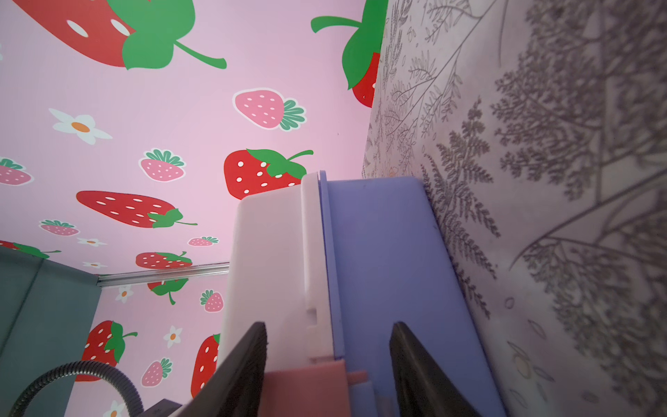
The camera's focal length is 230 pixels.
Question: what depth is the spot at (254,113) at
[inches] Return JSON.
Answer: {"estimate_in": 13.1}

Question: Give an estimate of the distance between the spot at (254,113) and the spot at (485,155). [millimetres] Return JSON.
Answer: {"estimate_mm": 310}

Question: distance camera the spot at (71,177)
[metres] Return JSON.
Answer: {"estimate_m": 0.415}

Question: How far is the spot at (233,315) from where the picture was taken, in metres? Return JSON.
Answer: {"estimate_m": 0.104}

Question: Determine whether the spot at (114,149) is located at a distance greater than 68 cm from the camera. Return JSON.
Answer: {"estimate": false}

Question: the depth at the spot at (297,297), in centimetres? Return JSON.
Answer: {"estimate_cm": 10.4}

